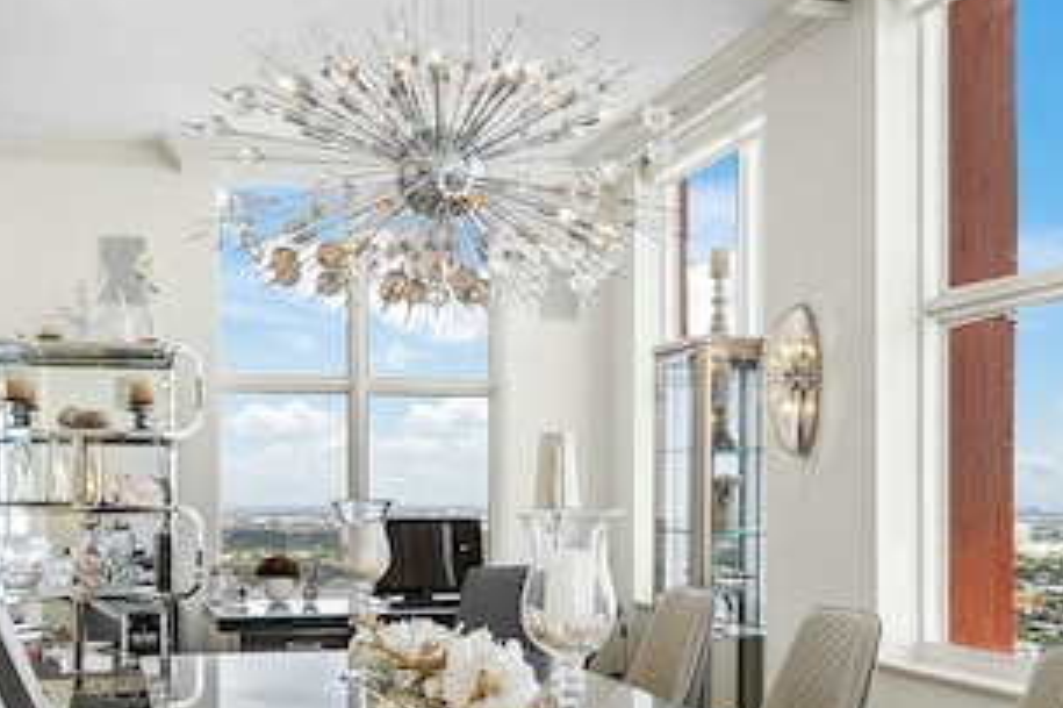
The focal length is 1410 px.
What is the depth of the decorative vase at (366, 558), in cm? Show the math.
Endpoints: (362, 498), (364, 616)
Physical span ≈ 31.5 cm
Apparent span = √((364 - 362)² + (616 - 498)²) = 118 px
Distance = focal length · physical span / apparent span = 1410 · 31.5 / 118 = 376.4 cm
